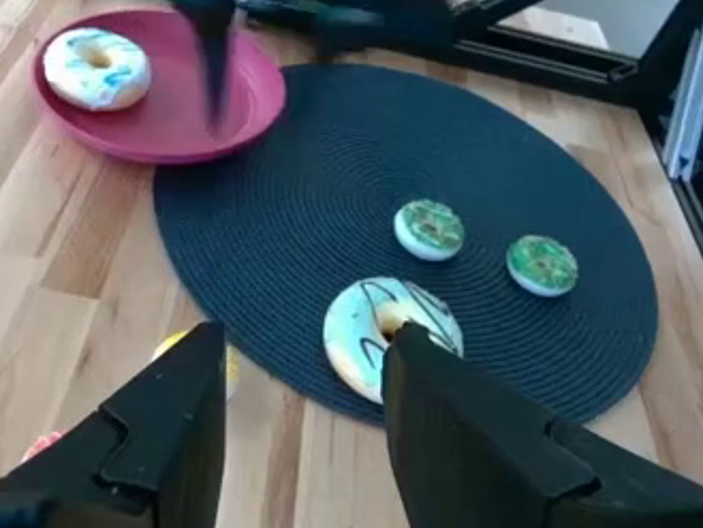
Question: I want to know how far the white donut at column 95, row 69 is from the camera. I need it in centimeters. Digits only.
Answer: 50

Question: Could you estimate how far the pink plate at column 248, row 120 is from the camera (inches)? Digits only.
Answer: 22

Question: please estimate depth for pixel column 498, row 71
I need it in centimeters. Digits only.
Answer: 72

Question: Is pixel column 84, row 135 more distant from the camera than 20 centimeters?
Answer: yep

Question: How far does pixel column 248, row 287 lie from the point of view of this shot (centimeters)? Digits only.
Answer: 44

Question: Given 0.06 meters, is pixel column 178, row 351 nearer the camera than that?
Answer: nope

